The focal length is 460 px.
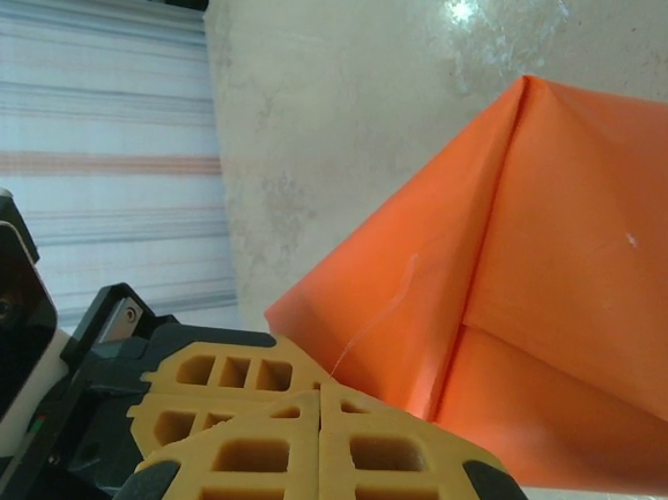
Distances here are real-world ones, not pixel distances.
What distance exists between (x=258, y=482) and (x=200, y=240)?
2.311ft

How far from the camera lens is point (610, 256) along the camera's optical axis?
0.247 ft

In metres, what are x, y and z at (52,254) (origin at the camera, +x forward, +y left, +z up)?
(0.623, 0.395, -0.006)

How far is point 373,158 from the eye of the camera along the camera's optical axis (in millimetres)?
375

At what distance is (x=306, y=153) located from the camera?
473 millimetres

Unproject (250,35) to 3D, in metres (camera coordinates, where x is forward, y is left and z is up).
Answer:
(0.581, 0.109, 0.278)

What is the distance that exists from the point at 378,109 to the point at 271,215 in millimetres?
240

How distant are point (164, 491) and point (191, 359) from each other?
0.08 metres

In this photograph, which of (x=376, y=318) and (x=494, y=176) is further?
(x=376, y=318)

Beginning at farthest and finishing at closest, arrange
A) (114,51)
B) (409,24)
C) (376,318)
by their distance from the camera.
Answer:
(114,51)
(409,24)
(376,318)

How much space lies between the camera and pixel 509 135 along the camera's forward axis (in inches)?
3.50

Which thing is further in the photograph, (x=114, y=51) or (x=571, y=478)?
(x=114, y=51)

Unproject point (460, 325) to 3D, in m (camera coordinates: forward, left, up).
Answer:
(0.101, -0.028, -0.017)

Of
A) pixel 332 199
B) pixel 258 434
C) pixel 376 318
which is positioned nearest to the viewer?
pixel 258 434

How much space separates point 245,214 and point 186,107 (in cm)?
24.8

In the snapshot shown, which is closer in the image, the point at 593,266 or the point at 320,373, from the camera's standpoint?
the point at 593,266

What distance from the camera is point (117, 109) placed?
0.70m

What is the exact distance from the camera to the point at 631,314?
0.07 metres

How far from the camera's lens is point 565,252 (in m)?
0.08

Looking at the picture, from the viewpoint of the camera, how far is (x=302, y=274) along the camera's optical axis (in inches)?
19.66

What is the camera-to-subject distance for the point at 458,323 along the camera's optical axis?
0.332 feet

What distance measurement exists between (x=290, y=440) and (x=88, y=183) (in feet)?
2.30

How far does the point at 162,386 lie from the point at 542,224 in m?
0.11
